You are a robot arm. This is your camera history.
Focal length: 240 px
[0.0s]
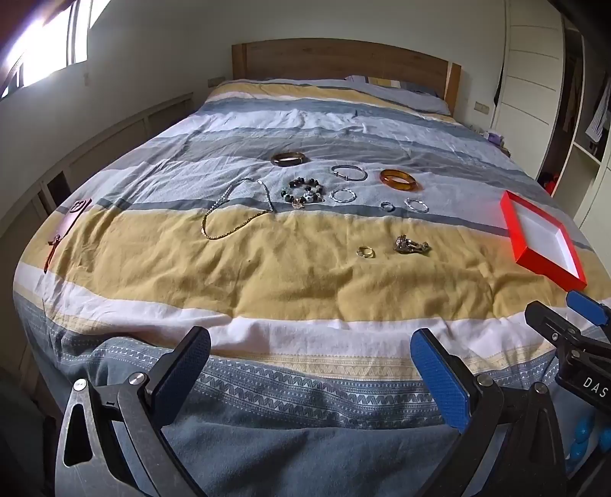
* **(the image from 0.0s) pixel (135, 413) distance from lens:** 4.2 centimetres
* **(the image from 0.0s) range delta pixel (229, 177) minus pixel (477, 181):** -7.0 centimetres
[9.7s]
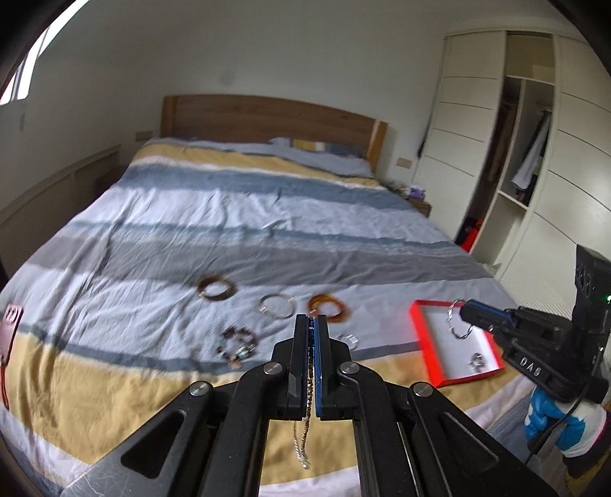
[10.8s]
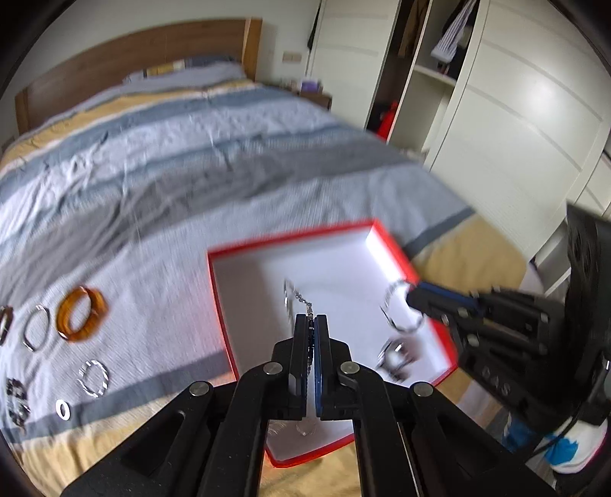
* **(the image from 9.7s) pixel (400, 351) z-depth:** 41.0 centimetres
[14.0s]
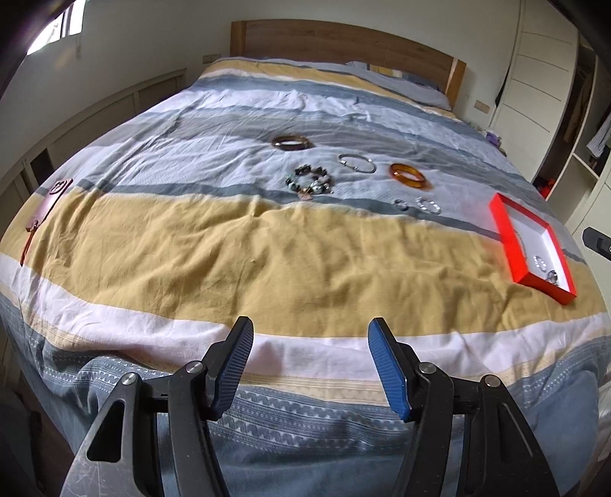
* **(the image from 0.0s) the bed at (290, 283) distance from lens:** 24.3 centimetres
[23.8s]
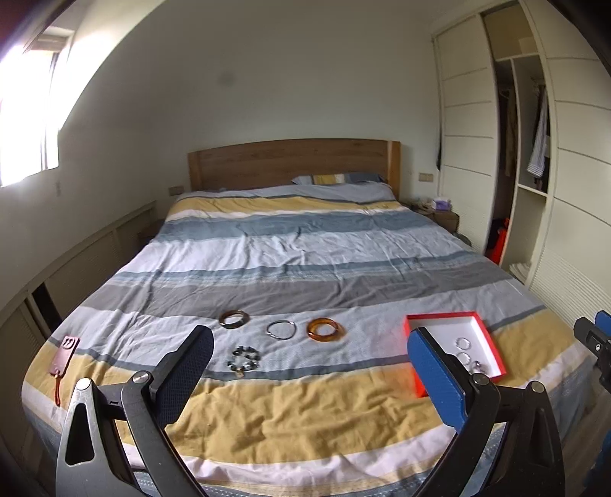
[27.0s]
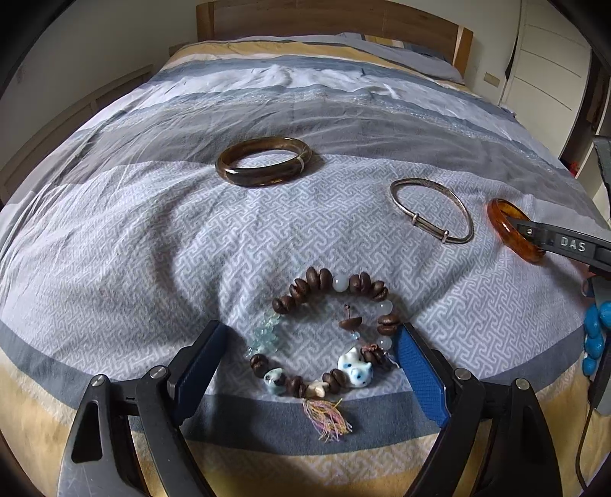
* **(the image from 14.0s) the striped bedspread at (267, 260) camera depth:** 22.8 centimetres
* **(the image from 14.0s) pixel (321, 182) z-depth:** 33.3 centimetres
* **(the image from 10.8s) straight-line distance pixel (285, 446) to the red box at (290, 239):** 20.6 centimetres
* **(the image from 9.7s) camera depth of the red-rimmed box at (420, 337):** 43.4 centimetres
